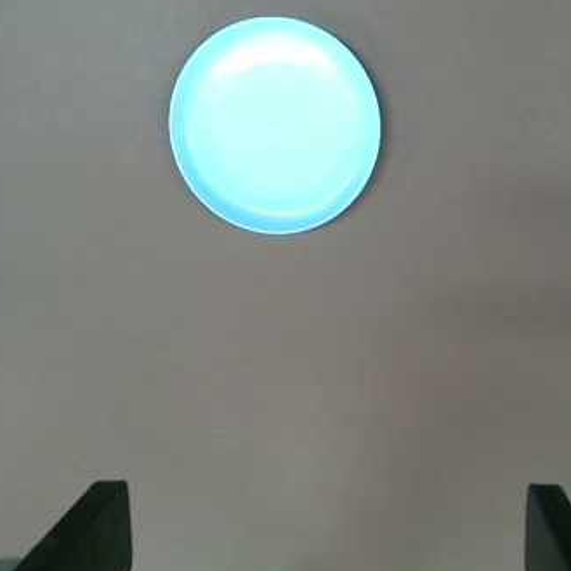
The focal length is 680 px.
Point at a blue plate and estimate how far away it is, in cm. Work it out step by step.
Location: (273, 120)
Opposite edges: (275, 18), (275, 233)
Size in pixels = 233 - 18 = 215 px
True size: about 18.4 cm
Depth = focal length * true size / size in pixels = 680 * 18.4 / 215 = 58.2 cm
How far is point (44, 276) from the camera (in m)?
0.65
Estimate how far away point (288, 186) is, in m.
0.61
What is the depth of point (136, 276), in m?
0.64
